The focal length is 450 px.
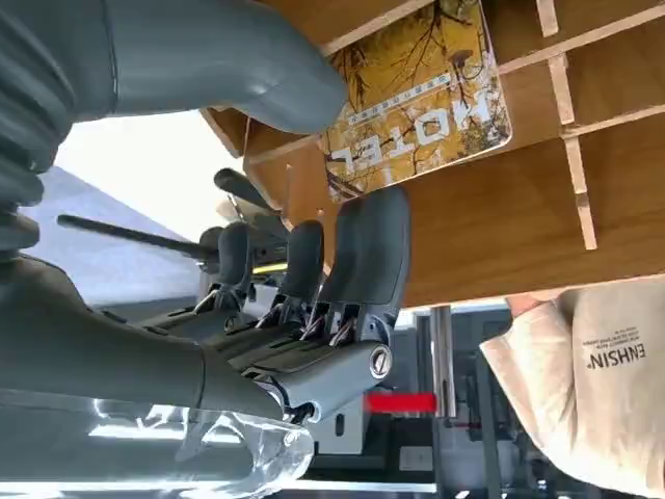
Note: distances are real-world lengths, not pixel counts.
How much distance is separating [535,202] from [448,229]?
37 mm

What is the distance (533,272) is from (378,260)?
0.062 metres

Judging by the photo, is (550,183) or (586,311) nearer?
(550,183)

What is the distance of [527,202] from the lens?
18.0 cm

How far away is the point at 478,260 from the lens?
0.184 m

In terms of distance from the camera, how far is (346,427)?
0.998 meters

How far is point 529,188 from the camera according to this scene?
0.182 meters

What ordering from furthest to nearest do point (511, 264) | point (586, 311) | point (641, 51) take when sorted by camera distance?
point (586, 311), point (511, 264), point (641, 51)

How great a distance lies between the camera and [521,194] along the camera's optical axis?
183 mm

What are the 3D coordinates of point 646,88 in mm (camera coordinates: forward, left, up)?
(119, -85, 43)

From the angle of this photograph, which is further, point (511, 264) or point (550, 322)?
point (550, 322)

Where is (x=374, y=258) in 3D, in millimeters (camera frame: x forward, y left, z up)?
(157, -15, -3)

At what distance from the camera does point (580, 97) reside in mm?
128

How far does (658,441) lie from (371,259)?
681 mm

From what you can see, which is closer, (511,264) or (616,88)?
(616,88)

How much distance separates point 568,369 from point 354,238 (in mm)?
679

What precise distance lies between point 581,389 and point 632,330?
0.389 feet

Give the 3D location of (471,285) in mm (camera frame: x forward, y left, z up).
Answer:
(182, -57, -15)

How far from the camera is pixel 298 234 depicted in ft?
0.605

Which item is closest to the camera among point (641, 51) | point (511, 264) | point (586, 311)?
point (641, 51)

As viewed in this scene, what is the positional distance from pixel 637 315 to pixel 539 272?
64.6 centimetres

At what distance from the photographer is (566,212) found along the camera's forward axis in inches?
6.68

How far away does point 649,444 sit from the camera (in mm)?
611
